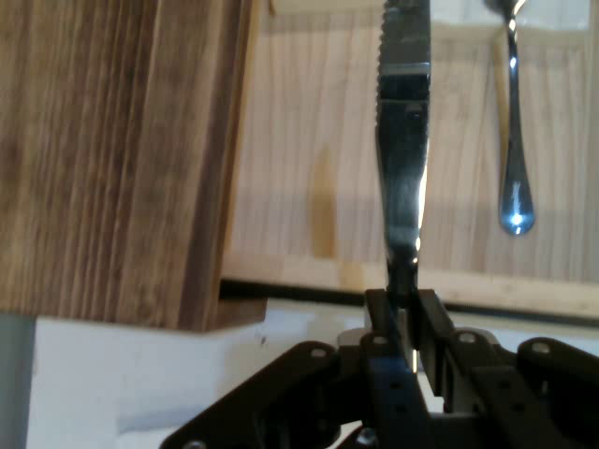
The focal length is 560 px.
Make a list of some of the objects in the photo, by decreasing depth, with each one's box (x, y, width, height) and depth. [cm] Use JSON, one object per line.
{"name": "light wooden tray", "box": [223, 1, 376, 316], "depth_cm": 40.4}
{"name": "silver spoon", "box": [485, 0, 50, 236], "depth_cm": 37.8}
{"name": "brown wooden box", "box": [0, 0, 265, 330], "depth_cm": 31.1}

